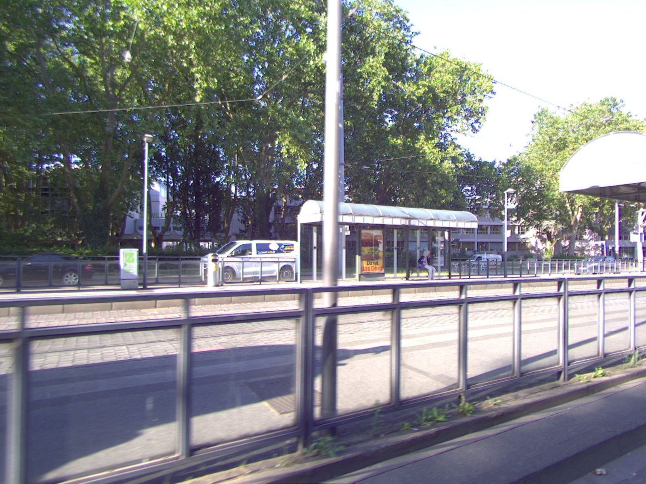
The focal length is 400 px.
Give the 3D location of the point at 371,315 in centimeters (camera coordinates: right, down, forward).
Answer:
(110, 161, 906)

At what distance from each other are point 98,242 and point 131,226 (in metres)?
54.6

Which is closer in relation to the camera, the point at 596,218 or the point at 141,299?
the point at 141,299

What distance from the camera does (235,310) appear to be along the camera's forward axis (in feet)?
31.6

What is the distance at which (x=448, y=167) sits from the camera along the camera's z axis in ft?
112

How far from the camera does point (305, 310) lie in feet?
32.6

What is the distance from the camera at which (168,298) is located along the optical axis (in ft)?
33.8

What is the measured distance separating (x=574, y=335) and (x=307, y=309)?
586 centimetres

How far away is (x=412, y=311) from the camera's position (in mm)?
9871

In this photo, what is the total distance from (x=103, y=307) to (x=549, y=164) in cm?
5329

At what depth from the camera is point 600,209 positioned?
56.9 m

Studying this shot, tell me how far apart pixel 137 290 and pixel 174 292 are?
103 cm

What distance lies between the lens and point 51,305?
9038 mm

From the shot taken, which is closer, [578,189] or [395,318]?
[578,189]

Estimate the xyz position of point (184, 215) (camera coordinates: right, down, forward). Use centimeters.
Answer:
(-1287, -236, 3674)

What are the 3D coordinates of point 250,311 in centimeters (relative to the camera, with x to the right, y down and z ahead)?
(-173, 160, 949)

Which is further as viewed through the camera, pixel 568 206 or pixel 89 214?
pixel 568 206

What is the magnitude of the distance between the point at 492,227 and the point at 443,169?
54.4m

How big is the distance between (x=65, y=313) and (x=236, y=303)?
3.95 m

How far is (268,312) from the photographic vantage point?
9.35 meters

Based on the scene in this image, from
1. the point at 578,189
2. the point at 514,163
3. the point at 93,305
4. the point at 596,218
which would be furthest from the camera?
the point at 596,218

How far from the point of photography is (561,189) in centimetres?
681

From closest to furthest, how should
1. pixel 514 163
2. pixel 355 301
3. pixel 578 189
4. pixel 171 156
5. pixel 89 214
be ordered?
pixel 578 189
pixel 355 301
pixel 89 214
pixel 171 156
pixel 514 163
